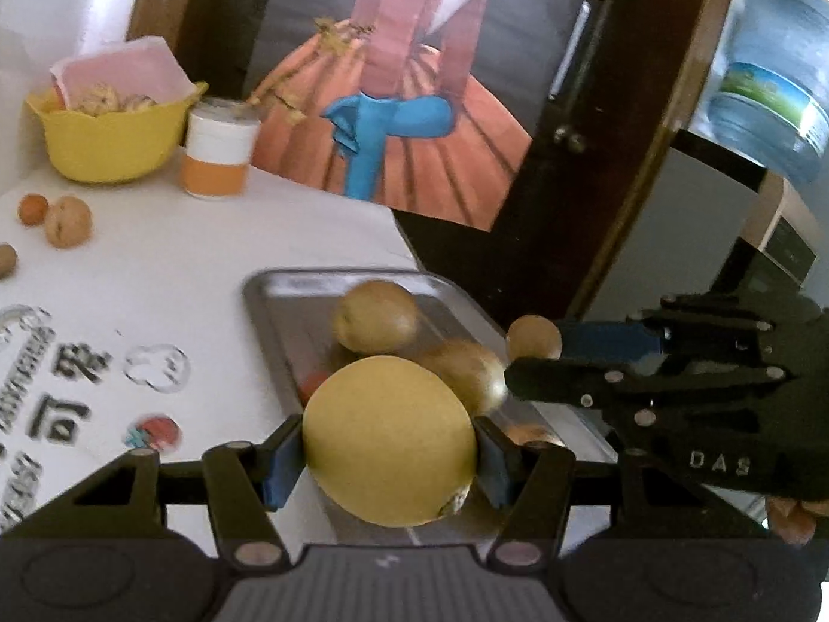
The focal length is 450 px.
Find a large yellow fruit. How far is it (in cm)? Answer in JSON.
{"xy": [389, 438], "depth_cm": 12.4}
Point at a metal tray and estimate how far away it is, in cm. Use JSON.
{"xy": [289, 303], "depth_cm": 34.1}
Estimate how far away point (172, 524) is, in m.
0.165
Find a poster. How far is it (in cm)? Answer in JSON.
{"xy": [413, 41], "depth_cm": 70.5}
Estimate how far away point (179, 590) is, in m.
0.045
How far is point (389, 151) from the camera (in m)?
0.827
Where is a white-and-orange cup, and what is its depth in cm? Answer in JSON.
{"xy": [223, 127], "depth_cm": 41.0}
